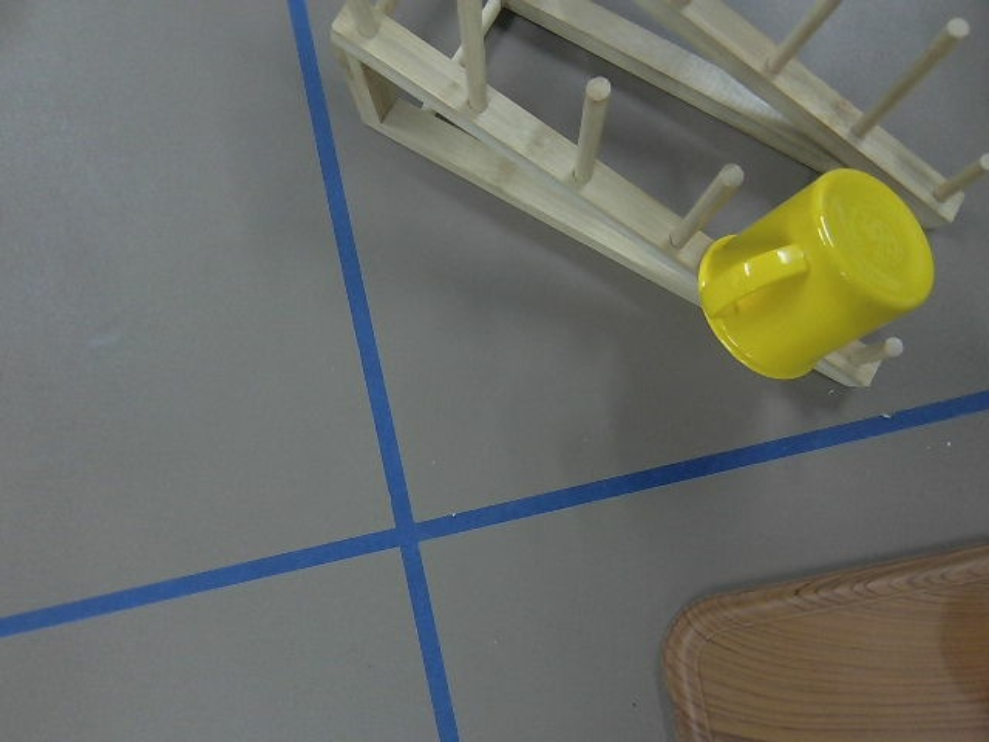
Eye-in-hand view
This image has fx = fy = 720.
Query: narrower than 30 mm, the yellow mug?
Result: No
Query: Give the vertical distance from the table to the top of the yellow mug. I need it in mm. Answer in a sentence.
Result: The top of the yellow mug is 118 mm above the table.
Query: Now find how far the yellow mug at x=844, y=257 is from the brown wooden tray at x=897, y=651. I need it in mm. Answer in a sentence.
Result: The straight-line distance between the brown wooden tray at x=897, y=651 and the yellow mug at x=844, y=257 is 212 mm.
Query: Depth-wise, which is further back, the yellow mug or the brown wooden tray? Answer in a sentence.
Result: For the yellow mug versus the brown wooden tray, the deeper object is the brown wooden tray.
